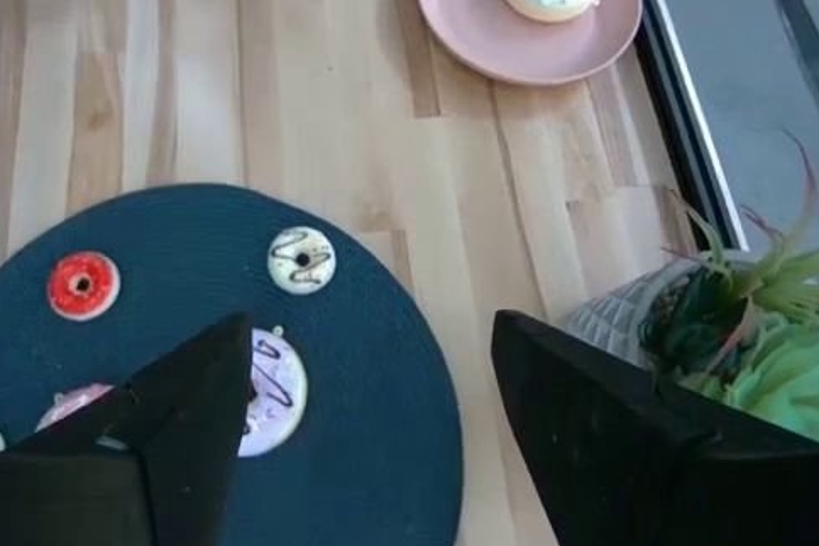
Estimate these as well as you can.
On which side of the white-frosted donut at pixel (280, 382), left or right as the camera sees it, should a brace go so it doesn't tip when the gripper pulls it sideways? right
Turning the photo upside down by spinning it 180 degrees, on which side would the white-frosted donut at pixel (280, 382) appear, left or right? right
